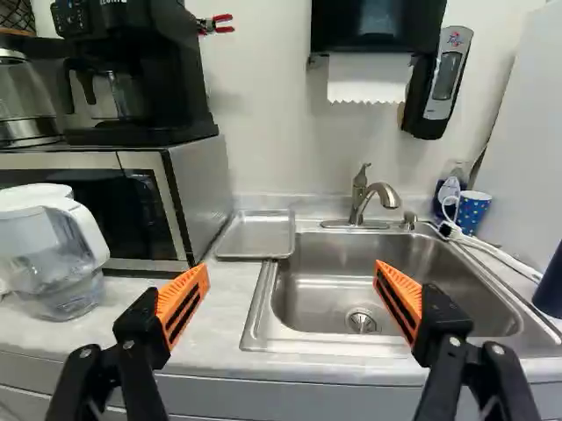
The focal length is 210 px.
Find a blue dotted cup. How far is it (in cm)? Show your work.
Location: (472, 202)
Edge pixels: (456, 223), (472, 191)
Apparent size = sqrt((472 - 456)^2 + (223 - 191)^2) = 36 px
Physical size: about 11.7 cm
Distance from the camera = focal length * physical size / apparent size = 210 * 11.7 / 36 = 68.2 cm
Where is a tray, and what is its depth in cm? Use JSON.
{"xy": [258, 234], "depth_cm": 76.7}
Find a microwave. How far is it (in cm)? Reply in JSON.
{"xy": [159, 201], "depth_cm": 44.3}
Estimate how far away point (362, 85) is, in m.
0.527
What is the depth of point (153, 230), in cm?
47.6
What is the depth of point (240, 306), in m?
0.471
